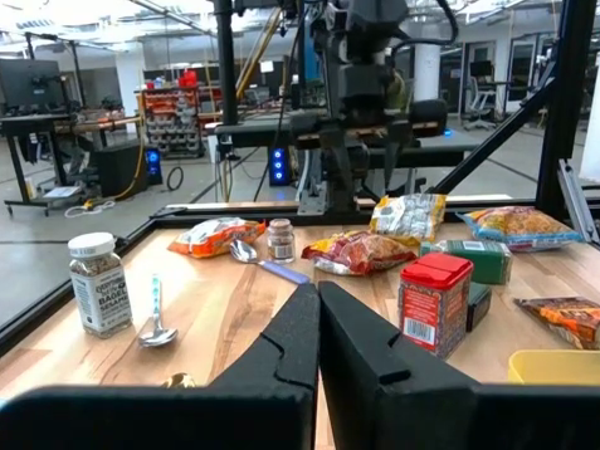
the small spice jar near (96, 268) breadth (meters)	0.055
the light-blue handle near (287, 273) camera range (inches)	22.2
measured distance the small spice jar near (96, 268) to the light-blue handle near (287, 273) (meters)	0.247
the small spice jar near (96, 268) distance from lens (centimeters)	42.8
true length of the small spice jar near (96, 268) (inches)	4.5
